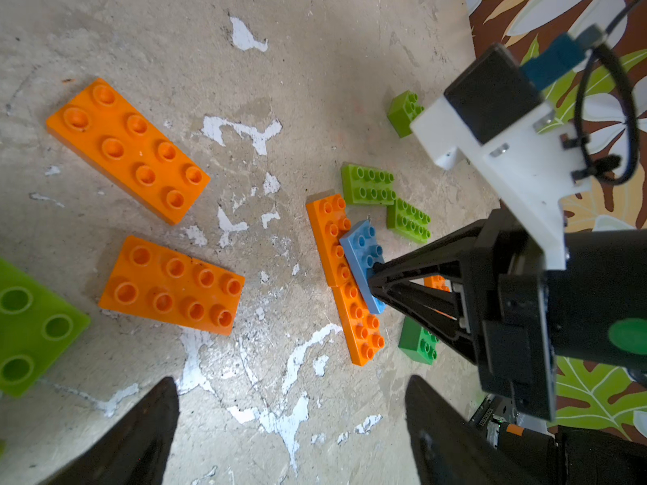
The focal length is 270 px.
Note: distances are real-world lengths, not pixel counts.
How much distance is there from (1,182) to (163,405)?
0.344ft

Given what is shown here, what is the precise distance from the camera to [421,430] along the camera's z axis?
89 mm

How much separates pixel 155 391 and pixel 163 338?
0.057 m

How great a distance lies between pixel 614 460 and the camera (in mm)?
305

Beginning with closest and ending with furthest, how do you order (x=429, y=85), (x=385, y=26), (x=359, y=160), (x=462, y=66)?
1. (x=359, y=160)
2. (x=385, y=26)
3. (x=429, y=85)
4. (x=462, y=66)

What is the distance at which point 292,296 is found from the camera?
0.190 metres

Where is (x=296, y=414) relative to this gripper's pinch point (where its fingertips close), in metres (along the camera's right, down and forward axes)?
(-0.008, 0.059, 0.088)

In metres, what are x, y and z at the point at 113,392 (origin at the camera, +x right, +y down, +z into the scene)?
(-0.095, 0.063, 0.113)

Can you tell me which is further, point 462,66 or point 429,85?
point 462,66

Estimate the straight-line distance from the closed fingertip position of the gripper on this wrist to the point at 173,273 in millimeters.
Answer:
77

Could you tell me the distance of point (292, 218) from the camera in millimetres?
197

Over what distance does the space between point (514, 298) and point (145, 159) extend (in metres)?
0.172

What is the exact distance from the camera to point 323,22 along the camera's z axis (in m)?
0.245

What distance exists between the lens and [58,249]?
4.08 inches

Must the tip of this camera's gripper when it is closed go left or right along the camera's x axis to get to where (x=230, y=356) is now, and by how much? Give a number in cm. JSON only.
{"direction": "left", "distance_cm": 4.4}

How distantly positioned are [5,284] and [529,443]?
1.626 feet

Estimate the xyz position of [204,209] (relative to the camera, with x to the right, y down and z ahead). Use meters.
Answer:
(-0.069, -0.018, 0.150)

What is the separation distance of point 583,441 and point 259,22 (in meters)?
0.497

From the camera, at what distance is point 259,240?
17.5 centimetres

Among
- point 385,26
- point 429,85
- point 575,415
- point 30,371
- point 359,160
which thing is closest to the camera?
point 30,371

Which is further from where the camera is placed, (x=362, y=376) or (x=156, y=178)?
(x=362, y=376)

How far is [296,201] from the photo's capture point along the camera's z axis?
0.201 metres

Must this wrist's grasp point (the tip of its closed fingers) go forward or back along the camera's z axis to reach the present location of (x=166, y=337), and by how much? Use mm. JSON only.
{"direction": "forward", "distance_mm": 35}

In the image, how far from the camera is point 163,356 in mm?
129

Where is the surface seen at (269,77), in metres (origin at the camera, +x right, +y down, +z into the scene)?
(-0.041, -0.113, 0.194)

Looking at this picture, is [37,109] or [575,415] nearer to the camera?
[37,109]

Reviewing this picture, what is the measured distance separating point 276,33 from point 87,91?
0.479ft
